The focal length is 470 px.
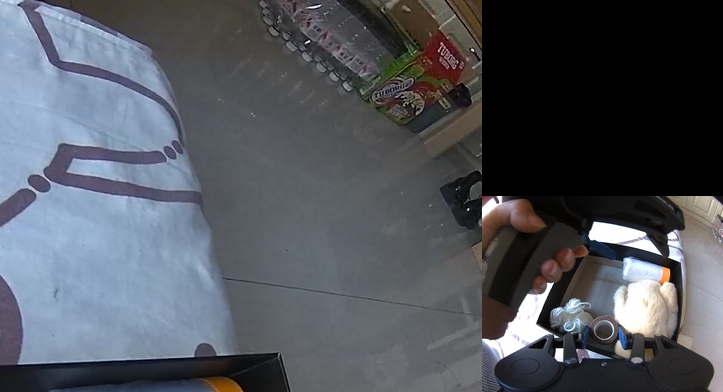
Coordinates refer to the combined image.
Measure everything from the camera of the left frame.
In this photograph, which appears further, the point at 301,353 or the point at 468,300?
the point at 468,300

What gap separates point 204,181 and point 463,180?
1294 millimetres

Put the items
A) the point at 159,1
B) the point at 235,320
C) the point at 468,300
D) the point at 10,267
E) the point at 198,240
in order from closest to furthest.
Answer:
the point at 10,267
the point at 198,240
the point at 235,320
the point at 159,1
the point at 468,300

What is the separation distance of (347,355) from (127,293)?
0.525 meters

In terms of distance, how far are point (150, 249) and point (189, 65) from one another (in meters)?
0.625

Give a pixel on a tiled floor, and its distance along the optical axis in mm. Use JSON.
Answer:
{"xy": [322, 188], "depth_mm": 924}

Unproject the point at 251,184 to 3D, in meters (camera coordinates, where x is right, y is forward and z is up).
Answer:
(0.017, 0.750, 0.018)

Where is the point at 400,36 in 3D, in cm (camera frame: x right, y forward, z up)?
(51.2, 136.2, 52.0)

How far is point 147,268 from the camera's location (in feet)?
0.914

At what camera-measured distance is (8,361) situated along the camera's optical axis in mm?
187

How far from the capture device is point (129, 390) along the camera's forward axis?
0.564 ft

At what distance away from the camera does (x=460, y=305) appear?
3.945 ft

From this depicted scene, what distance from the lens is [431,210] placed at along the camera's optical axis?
141.9 centimetres

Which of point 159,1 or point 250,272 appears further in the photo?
point 159,1

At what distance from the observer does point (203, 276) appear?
0.312 meters

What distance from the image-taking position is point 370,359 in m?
0.732

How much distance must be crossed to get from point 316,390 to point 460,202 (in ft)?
4.169

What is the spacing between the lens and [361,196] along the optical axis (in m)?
1.048
